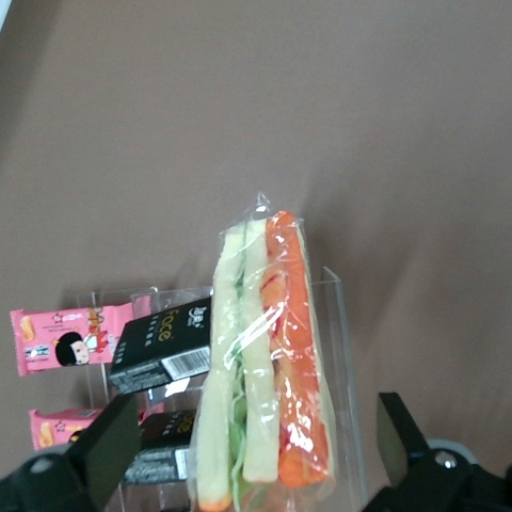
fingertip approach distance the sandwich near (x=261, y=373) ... 0.02 metres
